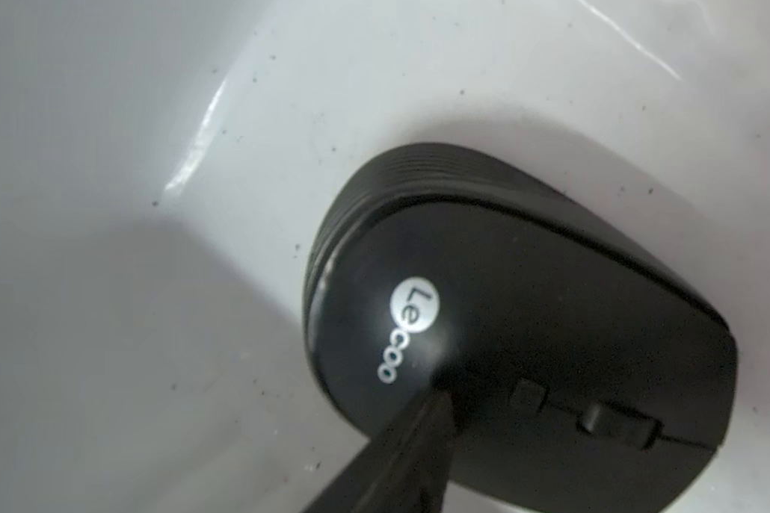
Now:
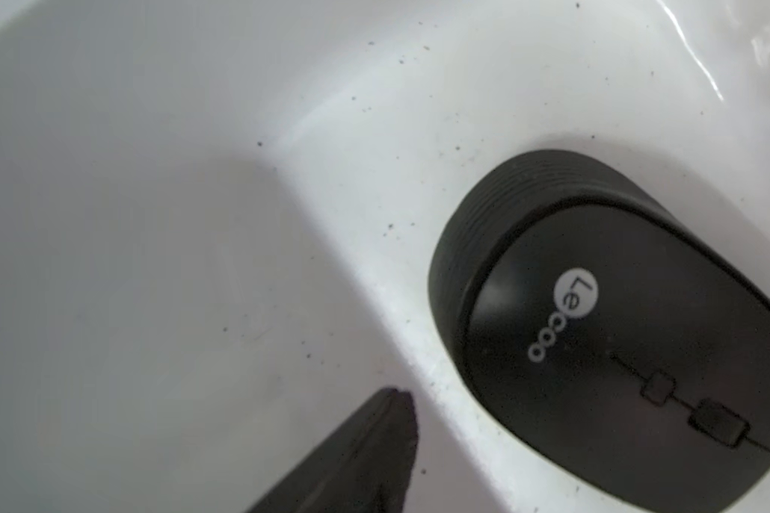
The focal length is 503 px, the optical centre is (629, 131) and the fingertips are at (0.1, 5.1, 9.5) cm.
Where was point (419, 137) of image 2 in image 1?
[295, 149]
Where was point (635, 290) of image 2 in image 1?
[483, 293]
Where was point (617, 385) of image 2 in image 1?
[480, 398]
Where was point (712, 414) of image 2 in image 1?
[605, 416]
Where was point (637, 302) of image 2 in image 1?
[486, 306]
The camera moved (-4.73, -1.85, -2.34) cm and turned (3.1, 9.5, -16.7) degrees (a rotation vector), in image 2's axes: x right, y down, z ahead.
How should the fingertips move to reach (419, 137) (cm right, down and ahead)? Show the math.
In image 1: (295, 149)
Lens distortion: small
With the camera's turn undone = (295, 149) rotated by (-3.1, -9.5, 16.7) degrees = (167, 57)
Shift in x = 167 - 419 = -252 px
Pixels from centre = 167 - 629 = -462 px
Depth = (focal length * move right - pixels from centre * move ahead) / shift = (503 * (-4.73) - (-462) * (-2.34)) / (-252) = (-2379.19 - 1081.08) / (-252) = -3460.27 / (-252) = 13.7 cm
Right of the camera = (x - centre x) * depth / focal length = (419 - 629) * 13.7 / 503 = -5.7 cm
Down from the camera = (y - centre y) * depth / focal length = (137 - 131) * 13.7 / 503 = 0.2 cm
Offset = (right, down, depth) - fingertips = (-5.7, 0.2, 13.7) - (0.1, 5.1, 9.5) = (-5.8, -4.9, 4.2) cm
If I closed now, would that point be between the fingertips? no
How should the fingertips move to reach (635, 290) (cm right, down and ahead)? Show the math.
In image 1: (483, 293)
Lens distortion: small
With the camera's turn undone = (483, 293) rotated by (-3.1, -9.5, 16.7) degrees = (335, 270)
Shift in x = 335 - 635 = -300 px
Pixels from centre = 335 - 629 = -294 px
Depth = (focal length * move right - pixels from centre * move ahead) / shift = (503 * (-4.73) - (-294) * (-2.34)) / (-300) = (-2379.19 - 687.96) / (-300) = -3067.15 / (-300) = 10.2 cm
Right of the camera: about 0.1 cm
Down from the camera: about 3.0 cm
Offset = (right, down, depth) - fingertips = (0.1, 3.0, 10.2) - (0.1, 5.1, 9.5) = (0.0, -2.1, 0.7) cm
If I closed now, would that point be between the fingertips? no
